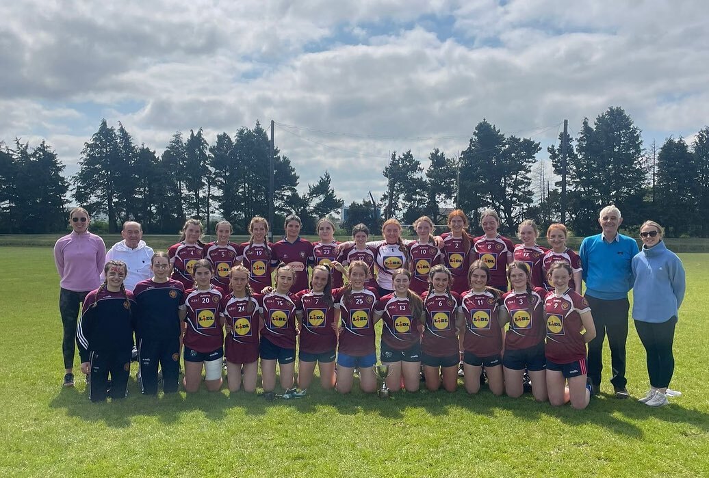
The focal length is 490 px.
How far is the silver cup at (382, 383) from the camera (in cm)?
501.2
